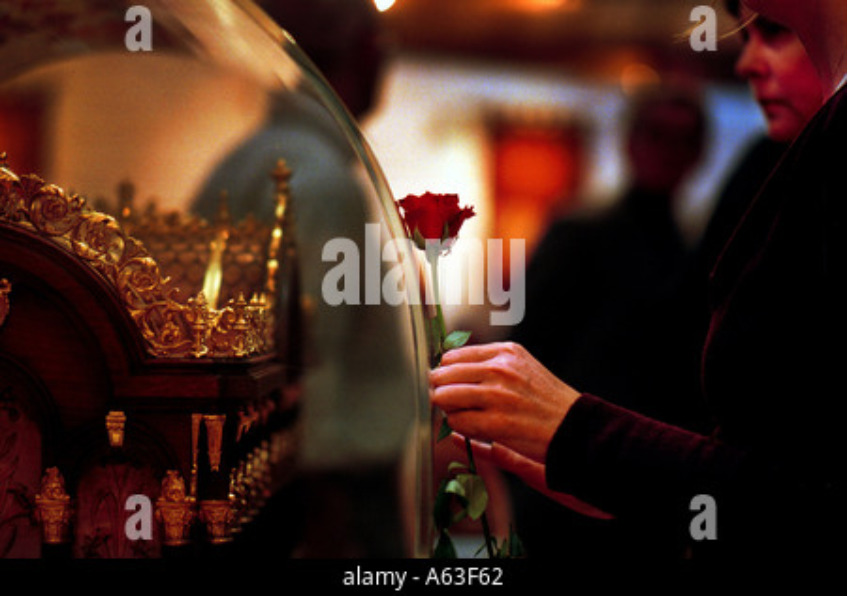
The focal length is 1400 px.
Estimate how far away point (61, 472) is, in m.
1.382
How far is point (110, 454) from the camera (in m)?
1.390
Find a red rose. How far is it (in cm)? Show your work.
Location: (433, 217)
Edge pixels: (403, 217), (473, 215)
Apparent span = sqrt((473 - 403)^2 + (217 - 215)^2) = 70 px
Actual span: about 6.5 cm
Depth = focal length * actual span / apparent span = 1400 * 6.5 / 70 = 130.0 cm
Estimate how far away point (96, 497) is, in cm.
140.4
